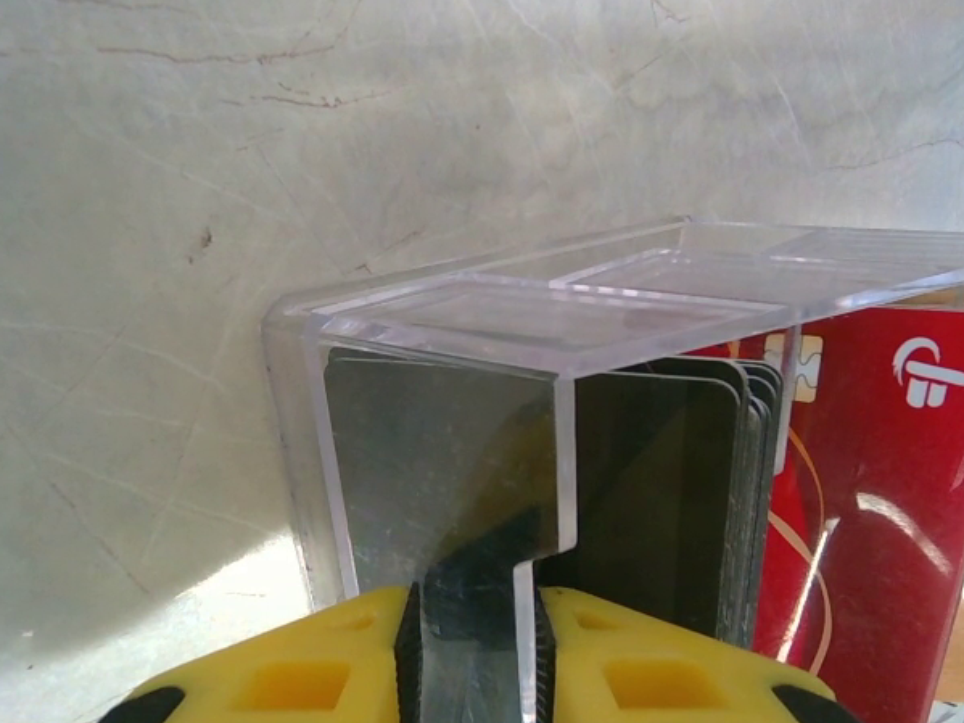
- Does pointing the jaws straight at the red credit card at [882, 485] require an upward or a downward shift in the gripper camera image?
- up
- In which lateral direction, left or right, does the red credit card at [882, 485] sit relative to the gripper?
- right
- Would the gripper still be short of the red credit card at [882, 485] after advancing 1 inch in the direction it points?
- nope
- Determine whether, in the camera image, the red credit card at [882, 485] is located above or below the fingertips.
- above
